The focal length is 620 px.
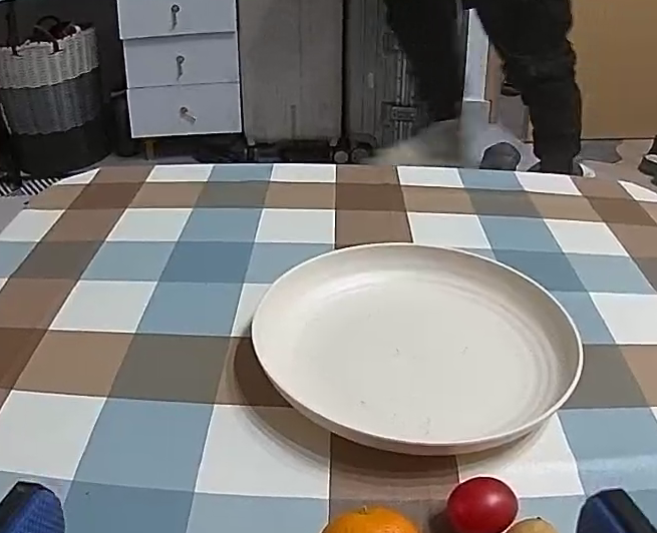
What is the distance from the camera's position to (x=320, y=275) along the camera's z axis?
16.82 inches

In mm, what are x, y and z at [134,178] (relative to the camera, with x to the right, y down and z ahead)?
(-205, -95, 632)

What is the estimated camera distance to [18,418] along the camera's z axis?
32.1cm

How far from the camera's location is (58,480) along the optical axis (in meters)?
0.284

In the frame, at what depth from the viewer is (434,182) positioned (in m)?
0.633

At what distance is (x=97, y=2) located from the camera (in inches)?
74.52

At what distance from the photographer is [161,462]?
0.300 metres

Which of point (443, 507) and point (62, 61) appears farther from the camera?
point (62, 61)

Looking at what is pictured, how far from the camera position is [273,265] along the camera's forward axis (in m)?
0.478

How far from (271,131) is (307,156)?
135 mm

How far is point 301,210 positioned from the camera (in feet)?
1.853

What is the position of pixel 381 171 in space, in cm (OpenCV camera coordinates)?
(5.6, -10.1, 64.9)

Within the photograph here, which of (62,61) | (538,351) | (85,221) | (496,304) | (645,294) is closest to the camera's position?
(538,351)

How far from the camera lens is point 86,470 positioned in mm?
292

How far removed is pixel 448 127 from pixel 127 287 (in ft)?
5.004

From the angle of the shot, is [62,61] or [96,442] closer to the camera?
[96,442]

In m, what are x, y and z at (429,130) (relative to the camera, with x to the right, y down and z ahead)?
(0.304, -0.412, 1.817)

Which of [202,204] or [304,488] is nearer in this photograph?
[304,488]

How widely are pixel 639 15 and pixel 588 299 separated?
82.35 inches

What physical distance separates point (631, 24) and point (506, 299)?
2.121 m

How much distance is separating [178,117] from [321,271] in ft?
5.029

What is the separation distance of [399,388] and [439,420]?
34 mm

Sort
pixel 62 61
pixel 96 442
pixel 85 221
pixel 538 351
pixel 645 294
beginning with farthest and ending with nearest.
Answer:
pixel 62 61 → pixel 85 221 → pixel 645 294 → pixel 538 351 → pixel 96 442
